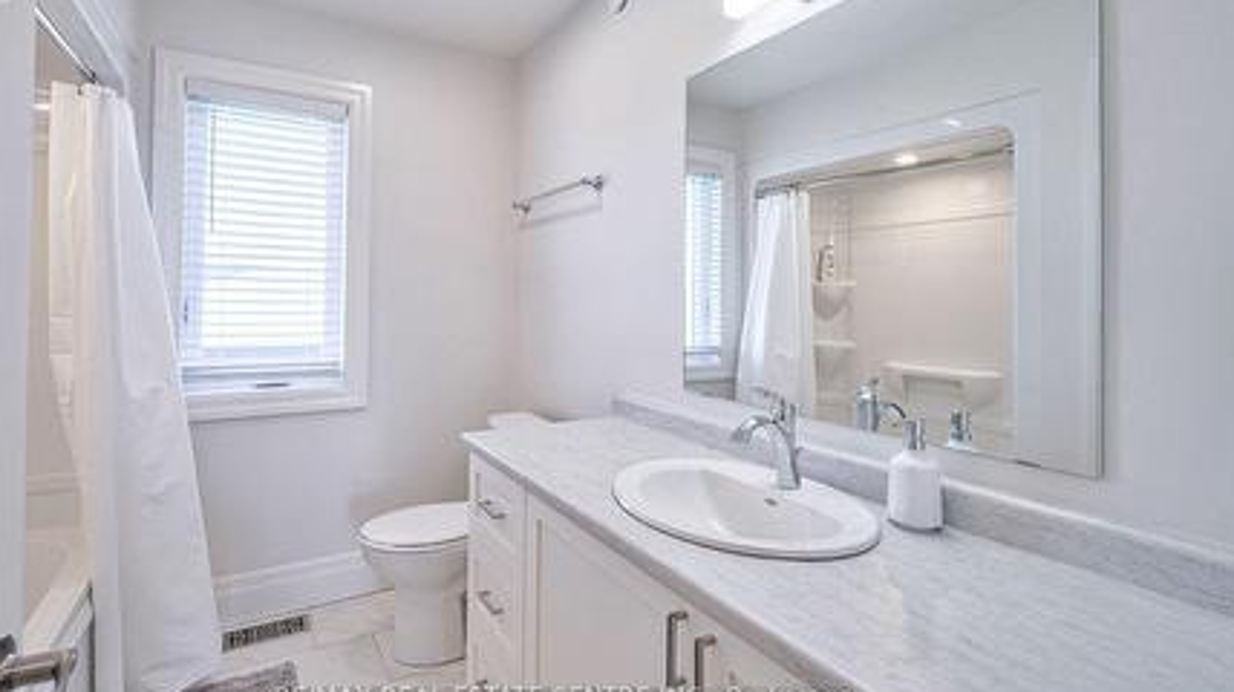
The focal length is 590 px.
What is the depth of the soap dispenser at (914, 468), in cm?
104.2
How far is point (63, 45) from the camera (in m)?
1.485
